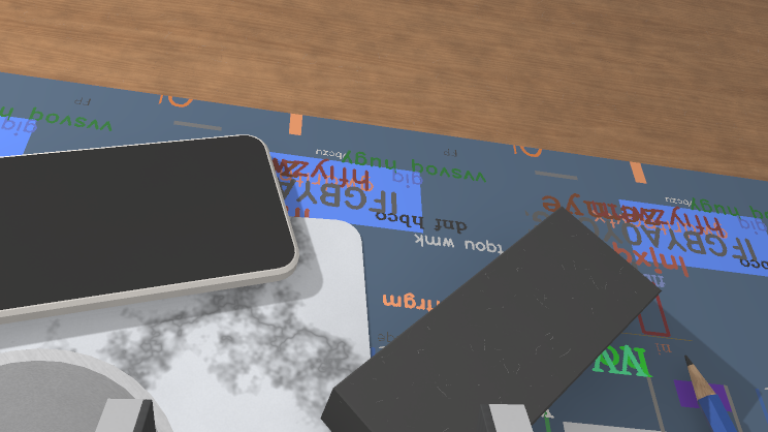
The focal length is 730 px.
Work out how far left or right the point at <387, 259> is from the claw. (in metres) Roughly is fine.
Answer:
Should be 0.03 metres to the right.
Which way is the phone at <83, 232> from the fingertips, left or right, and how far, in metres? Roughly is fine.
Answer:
Should be 0.09 metres to the left.
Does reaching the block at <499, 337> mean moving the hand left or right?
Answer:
Right, as far as I can tell.
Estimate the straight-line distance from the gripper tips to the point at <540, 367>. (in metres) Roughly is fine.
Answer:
My estimate: 0.14 metres.
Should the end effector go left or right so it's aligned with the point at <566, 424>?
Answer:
Right, no doubt.
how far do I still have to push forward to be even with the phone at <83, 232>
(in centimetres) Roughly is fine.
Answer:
Roughly 14 centimetres ahead of the tips.
